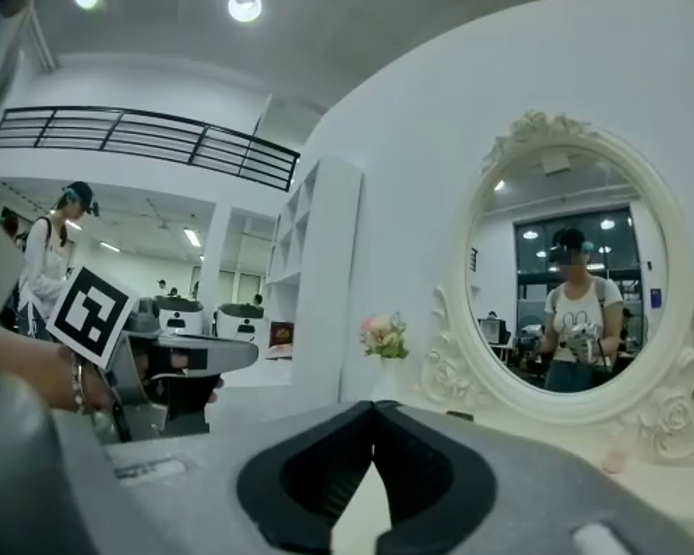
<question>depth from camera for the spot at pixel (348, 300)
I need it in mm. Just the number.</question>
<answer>1023</answer>
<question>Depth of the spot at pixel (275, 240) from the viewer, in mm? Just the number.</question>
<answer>1644</answer>
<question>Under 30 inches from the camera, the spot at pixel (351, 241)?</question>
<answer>No.</answer>
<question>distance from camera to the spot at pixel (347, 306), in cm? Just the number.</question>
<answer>102.1</answer>
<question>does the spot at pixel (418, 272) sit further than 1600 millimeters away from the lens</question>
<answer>No.</answer>
